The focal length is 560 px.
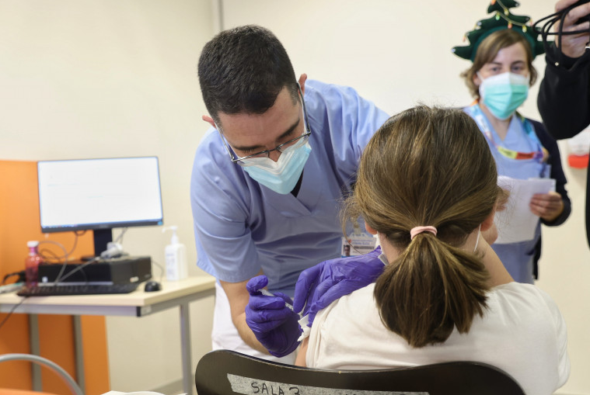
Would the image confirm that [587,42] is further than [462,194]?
Yes

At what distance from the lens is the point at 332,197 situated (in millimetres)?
1497

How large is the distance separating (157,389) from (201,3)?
247cm

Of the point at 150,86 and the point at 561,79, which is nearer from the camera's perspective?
the point at 561,79

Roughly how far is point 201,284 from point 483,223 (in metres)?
1.74

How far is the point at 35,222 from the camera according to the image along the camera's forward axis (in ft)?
8.17

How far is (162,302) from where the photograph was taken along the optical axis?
2243 millimetres

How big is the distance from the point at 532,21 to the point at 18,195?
2.60 metres

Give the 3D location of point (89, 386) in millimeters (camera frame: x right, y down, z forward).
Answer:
(-1009, 929, 2726)

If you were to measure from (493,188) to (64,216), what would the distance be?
2069 mm

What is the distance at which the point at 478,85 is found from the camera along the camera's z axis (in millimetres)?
2182

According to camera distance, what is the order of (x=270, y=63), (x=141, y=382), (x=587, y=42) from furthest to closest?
(x=141, y=382) → (x=587, y=42) → (x=270, y=63)

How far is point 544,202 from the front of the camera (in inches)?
74.8

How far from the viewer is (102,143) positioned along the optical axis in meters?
2.93

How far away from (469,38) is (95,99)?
6.14ft

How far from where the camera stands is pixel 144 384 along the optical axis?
10.3ft

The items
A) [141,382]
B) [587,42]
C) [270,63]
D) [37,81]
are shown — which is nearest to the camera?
[270,63]

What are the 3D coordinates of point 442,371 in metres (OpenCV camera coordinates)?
(0.17, 0.20, 0.66)

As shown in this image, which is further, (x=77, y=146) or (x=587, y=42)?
(x=77, y=146)

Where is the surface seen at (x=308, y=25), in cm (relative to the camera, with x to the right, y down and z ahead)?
(9, -108, 354)

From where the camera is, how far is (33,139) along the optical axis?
2590 mm

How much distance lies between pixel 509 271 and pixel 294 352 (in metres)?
0.93

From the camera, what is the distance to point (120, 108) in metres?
3.06
